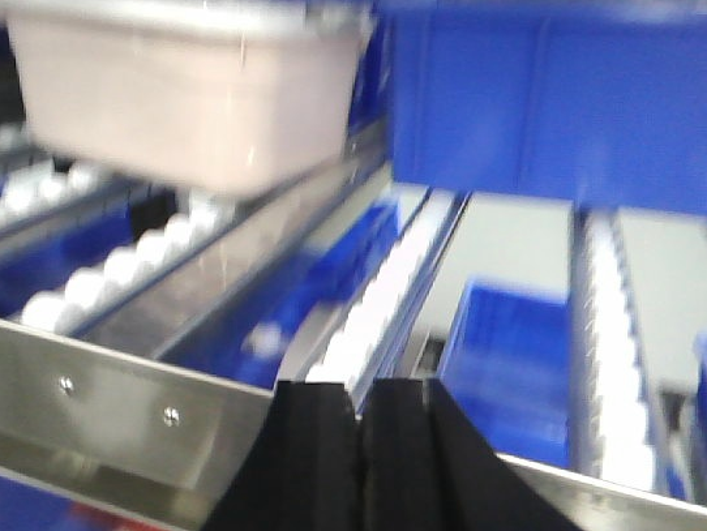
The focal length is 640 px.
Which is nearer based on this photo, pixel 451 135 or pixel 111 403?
pixel 111 403

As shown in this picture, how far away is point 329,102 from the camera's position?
0.563m

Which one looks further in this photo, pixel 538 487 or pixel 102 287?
pixel 102 287

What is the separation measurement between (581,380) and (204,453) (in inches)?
8.50

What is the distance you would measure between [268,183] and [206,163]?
5.1cm

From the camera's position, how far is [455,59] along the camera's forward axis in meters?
0.551

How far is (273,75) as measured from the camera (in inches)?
19.23

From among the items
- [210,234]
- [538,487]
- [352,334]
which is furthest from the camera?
[210,234]

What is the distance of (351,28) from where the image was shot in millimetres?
537

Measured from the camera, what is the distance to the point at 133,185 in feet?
2.016

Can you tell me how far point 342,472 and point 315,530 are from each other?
13 millimetres

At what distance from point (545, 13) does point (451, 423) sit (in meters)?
0.487

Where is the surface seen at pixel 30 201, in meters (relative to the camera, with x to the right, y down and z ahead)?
(-0.265, -0.053, 0.531)

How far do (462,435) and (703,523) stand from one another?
0.191 meters

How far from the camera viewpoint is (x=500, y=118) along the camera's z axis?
0.564m

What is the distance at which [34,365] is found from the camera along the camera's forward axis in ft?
0.979

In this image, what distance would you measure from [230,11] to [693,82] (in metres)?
0.359

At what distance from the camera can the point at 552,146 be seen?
564mm

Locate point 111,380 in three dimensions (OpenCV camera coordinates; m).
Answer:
(-0.107, 0.051, 0.288)

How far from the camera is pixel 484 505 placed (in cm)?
7.9

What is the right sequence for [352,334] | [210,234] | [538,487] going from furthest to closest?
[210,234]
[352,334]
[538,487]

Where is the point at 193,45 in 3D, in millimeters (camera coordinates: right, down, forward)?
(-117, -162, 471)
